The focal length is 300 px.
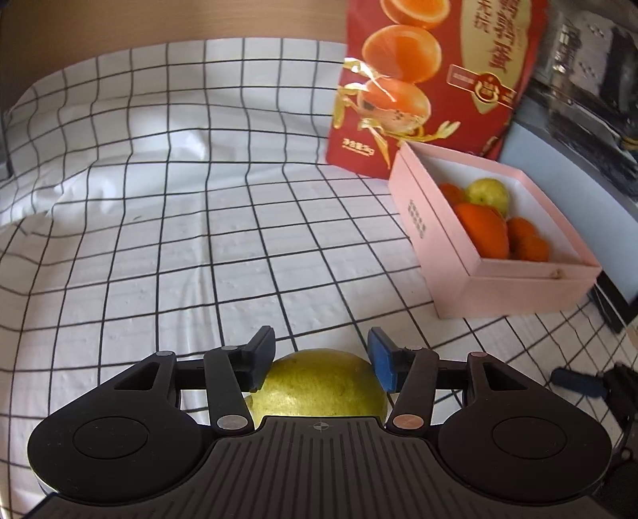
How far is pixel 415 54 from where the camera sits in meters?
0.254

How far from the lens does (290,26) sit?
0.911ft

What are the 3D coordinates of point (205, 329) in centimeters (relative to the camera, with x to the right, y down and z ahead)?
(-7.9, 4.5, 19.2)

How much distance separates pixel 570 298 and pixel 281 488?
330 millimetres

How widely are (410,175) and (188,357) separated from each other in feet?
0.851

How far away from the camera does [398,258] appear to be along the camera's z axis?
26.8cm

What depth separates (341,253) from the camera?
263mm

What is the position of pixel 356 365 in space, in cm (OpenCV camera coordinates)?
(1.6, 4.4, 12.3)

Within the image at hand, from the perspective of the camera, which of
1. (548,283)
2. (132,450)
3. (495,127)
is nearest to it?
(132,450)

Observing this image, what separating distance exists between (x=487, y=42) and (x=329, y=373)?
375 millimetres

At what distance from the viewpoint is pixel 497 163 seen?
0.328 meters

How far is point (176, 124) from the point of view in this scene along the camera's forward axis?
0.266 meters

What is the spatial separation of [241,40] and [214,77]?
0.185 ft

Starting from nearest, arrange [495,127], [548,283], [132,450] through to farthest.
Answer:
[132,450] < [548,283] < [495,127]

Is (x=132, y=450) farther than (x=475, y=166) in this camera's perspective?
No

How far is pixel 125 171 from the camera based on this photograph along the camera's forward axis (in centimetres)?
25.2

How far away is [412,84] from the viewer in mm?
277

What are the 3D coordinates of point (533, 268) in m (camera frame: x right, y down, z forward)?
(0.167, 0.004, 0.189)

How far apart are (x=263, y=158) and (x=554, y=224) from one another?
1.194ft

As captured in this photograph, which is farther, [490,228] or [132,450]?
[490,228]

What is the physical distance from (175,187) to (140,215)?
48mm

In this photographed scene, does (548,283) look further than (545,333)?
No

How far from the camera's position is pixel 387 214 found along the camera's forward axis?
1.036 ft
